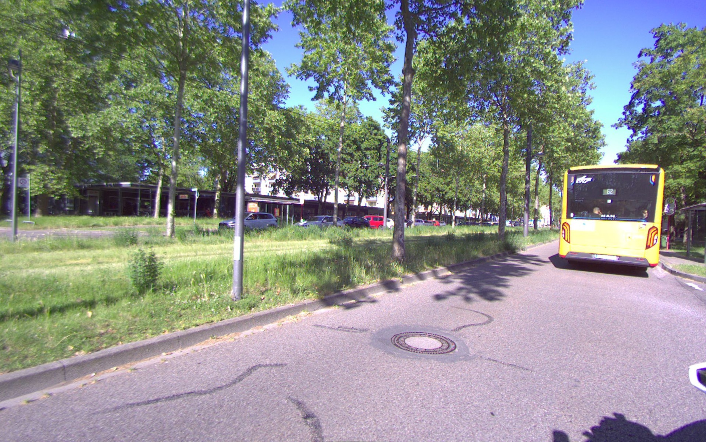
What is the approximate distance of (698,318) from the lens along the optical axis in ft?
19.1

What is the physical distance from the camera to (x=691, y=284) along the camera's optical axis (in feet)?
30.6

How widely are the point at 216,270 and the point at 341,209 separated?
231 feet

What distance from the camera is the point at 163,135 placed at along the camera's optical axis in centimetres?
3027

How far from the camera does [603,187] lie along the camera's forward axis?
10636 mm

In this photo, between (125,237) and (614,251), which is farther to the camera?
(125,237)

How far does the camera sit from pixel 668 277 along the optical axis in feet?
34.5

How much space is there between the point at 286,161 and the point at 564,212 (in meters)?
30.3

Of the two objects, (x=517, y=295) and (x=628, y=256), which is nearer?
(x=517, y=295)

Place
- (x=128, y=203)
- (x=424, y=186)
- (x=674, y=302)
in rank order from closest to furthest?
(x=674, y=302) < (x=128, y=203) < (x=424, y=186)

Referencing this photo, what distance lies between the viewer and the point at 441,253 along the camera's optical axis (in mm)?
11988

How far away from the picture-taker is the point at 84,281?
570cm

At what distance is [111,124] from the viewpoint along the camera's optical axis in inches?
1138

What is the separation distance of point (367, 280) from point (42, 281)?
17.4ft

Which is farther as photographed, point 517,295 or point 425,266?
point 425,266

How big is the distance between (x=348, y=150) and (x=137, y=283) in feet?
145

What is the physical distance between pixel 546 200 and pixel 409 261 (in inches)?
1470

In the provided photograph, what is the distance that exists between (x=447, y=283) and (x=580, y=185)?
6286 mm

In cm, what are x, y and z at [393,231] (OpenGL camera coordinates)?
(107, -22, -1021)

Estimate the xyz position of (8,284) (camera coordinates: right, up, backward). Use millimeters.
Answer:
(-5026, -852, -5238)

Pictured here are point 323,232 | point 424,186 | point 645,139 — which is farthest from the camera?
point 424,186

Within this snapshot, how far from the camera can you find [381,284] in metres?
7.45

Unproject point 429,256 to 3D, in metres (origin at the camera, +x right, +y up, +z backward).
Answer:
(2.32, -1.00, -11.34)
